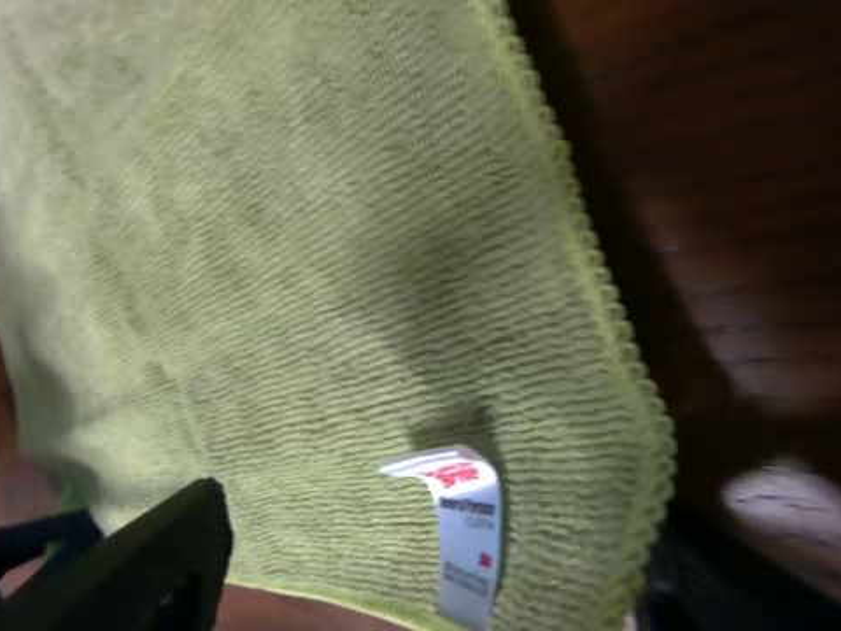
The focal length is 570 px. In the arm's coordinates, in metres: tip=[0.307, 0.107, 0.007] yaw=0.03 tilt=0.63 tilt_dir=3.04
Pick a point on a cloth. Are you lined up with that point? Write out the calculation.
Cloth: pixel (282, 270)
Spot straight below the gripper: (466, 477)
Gap right in the image ≈ -0.053 m
Gap up in the image ≈ 0.030 m
Image right, in the arm's axes = (cos(yaw), sin(yaw)) = (cos(0.03), sin(0.03)) = (1.000, 0.030)
Image up, in the arm's axes = (-sin(yaw), cos(yaw)) = (-0.030, 1.000)
Move = gap right * image right + gap up * image up = -0.053 * (1.000, 0.030) + 0.030 * (-0.030, 1.000) = (-0.054, 0.028) m
New position = tip + move = (0.307, 0.107) + (-0.054, 0.028) = (0.253, 0.135) m
Distance to move = sqrt((-0.054)^2 + 0.028^2) = 0.061 m
Lined up (within 0.02 m)? 0.061 >= 0.02, so no
